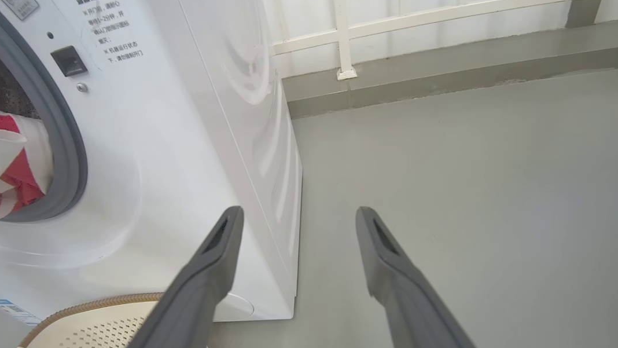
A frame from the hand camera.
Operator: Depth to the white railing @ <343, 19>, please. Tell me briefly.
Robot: The distance from the camera to the white railing @ <343, 19> is 90.6 centimeters.
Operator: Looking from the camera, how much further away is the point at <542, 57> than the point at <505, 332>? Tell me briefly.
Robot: In this image, the point at <542, 57> is behind the point at <505, 332> by roughly 43.7 centimeters.
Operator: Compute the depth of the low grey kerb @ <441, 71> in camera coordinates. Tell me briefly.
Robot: The low grey kerb @ <441, 71> lies at roughly 90.4 centimeters from the camera.
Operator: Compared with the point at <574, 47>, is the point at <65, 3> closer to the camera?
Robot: Yes
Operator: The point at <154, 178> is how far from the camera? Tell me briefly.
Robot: From the lens, the point at <154, 178> is about 27.1 centimeters away.
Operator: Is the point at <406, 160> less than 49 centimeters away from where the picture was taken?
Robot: No
